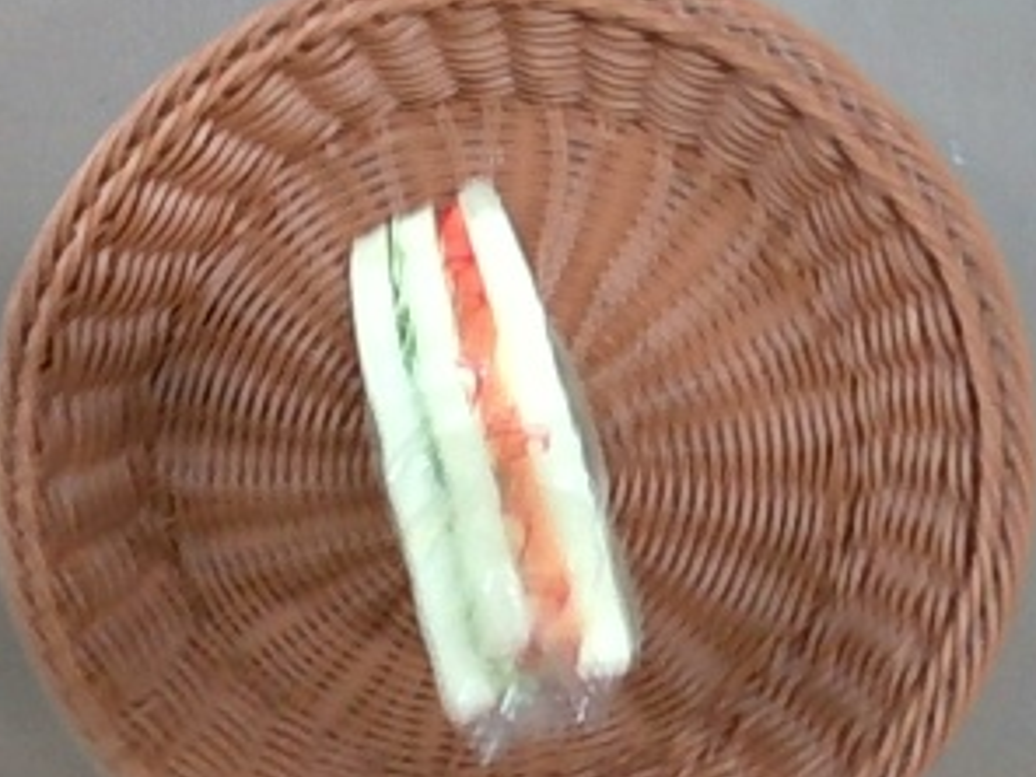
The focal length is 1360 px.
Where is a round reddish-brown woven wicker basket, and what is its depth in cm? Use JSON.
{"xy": [775, 281], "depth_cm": 40.5}
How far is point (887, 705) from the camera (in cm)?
39.2
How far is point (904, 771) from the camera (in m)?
0.387
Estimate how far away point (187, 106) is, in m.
0.363
